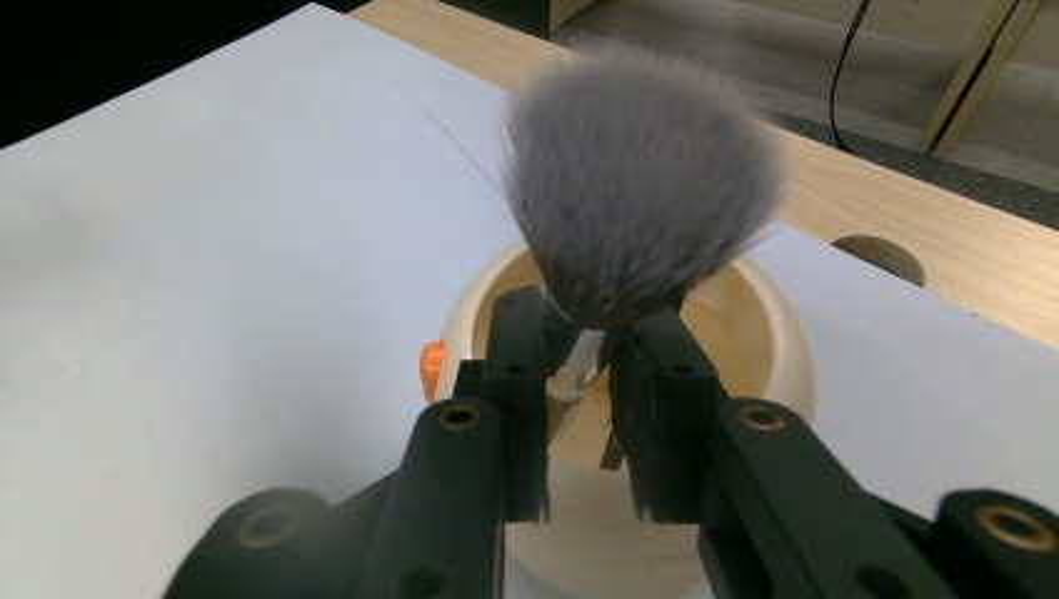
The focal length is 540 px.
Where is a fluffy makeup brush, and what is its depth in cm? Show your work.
Pixel: (638, 198)
Edge pixels: (523, 234), (748, 105)
Apparent span = sqrt((748 - 523)^2 + (234 - 105)^2) = 259 px
True span ≈ 3.6 cm
Distance = focal length * true span / apparent span = 540 * 3.6 / 259 = 7.5 cm
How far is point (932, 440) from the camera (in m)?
0.212
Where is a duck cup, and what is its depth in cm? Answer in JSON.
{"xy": [773, 348], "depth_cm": 13.6}
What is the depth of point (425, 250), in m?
0.306
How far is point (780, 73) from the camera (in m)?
1.492
